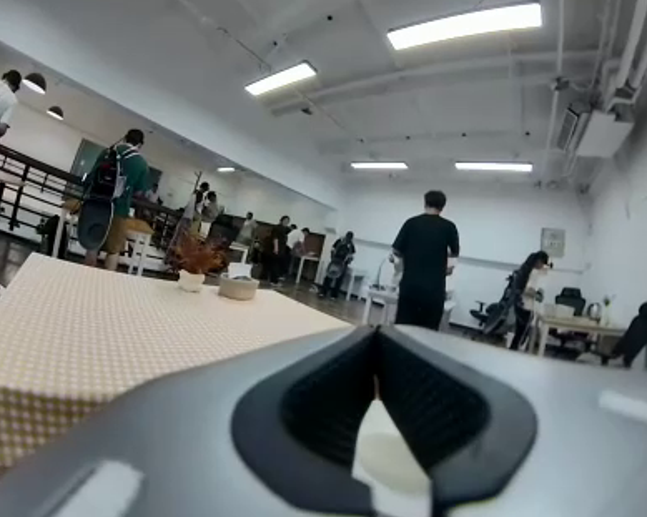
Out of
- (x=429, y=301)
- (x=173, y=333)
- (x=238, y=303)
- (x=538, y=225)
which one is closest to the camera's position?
(x=173, y=333)

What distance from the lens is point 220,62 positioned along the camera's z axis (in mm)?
3312

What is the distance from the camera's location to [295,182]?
529.2cm

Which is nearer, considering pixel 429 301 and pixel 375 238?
pixel 429 301

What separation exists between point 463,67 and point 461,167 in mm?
1732

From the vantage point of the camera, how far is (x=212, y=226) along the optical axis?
3.513 m

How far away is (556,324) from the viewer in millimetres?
2008

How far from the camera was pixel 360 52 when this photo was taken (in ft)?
8.233

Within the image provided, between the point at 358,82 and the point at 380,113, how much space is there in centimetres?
83.7

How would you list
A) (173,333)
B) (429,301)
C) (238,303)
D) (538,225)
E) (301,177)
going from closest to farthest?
(173,333)
(238,303)
(429,301)
(538,225)
(301,177)

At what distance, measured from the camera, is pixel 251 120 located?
4.149 metres

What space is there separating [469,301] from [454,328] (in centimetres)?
61.0

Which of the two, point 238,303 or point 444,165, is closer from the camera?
point 238,303

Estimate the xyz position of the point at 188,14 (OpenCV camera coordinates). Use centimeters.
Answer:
(-211.0, -323.2, 235.2)

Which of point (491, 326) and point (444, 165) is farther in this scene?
point (444, 165)

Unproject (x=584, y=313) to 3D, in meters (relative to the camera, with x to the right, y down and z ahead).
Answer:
(4.247, 1.219, 2.943)

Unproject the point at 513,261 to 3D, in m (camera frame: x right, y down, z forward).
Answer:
(3.566, 0.222, 4.017)

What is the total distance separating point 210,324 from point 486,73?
133.91 inches

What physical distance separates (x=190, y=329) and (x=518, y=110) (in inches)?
161.74

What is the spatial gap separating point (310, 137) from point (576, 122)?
4.859m

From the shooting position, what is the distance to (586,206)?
3.095 metres

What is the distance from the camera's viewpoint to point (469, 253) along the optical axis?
178.29 inches

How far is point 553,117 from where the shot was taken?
68.45 inches
